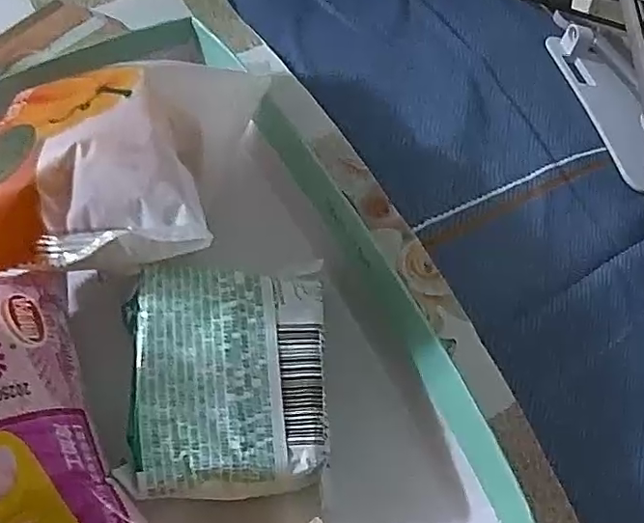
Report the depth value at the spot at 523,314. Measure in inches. ~8.4 inches
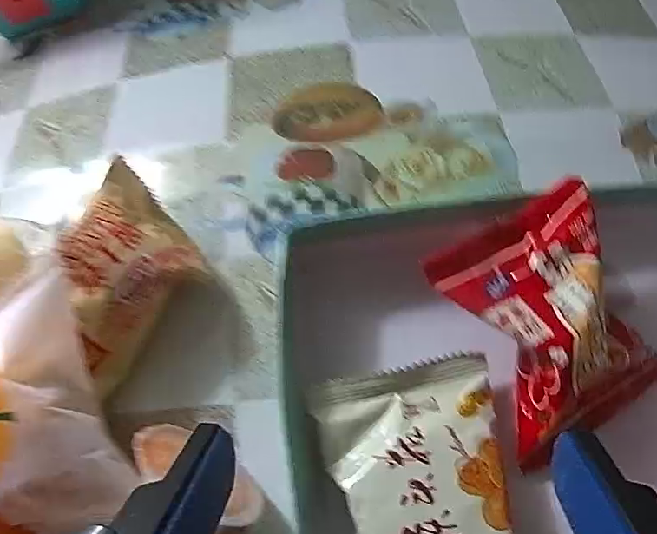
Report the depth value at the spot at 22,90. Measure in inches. ~11.7 inches
